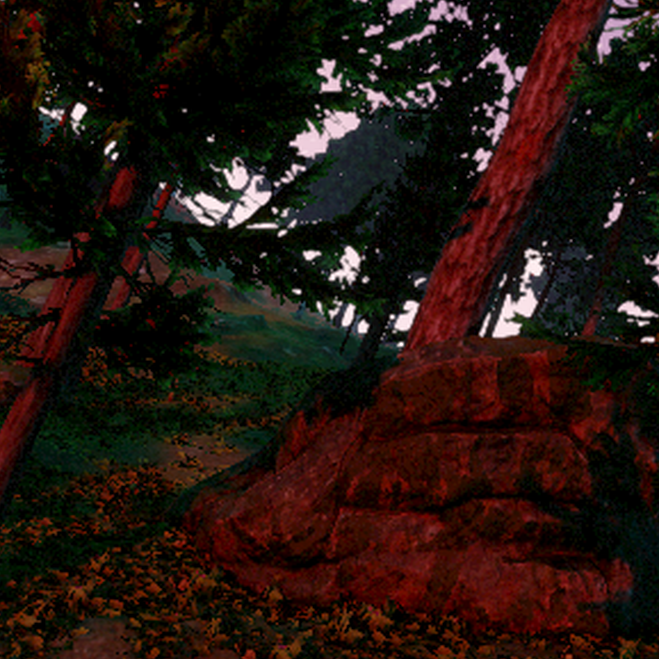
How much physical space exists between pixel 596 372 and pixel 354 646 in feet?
18.0

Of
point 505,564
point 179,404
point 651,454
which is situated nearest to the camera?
point 505,564

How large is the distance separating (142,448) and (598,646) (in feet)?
50.6

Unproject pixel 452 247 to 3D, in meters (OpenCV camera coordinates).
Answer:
(2.78, -1.76, 16.05)

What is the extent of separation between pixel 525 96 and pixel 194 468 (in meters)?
13.9

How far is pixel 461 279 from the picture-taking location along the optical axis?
15.8m

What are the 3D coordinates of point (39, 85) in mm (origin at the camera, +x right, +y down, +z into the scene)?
(-3281, -2777, 9069)

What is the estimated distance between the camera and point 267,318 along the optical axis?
55079 mm

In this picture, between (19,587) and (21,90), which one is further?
(19,587)

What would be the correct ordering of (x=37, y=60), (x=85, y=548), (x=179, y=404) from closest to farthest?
(x=37, y=60)
(x=85, y=548)
(x=179, y=404)

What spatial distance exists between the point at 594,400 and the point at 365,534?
15.5 ft

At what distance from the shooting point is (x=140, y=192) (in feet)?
42.1

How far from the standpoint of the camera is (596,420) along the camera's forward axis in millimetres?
12478

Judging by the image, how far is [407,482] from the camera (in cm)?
1250

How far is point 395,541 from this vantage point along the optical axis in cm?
1242

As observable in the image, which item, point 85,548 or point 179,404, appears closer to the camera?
point 85,548

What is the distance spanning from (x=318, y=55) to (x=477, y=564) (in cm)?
904

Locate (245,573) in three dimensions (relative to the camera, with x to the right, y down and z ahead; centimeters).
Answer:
(-153, 464, 1371)

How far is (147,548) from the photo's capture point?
1505 centimetres

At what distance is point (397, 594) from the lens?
12.3 metres

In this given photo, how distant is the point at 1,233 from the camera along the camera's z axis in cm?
5160

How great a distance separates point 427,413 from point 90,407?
1641 centimetres

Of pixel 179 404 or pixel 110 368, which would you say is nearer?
pixel 110 368
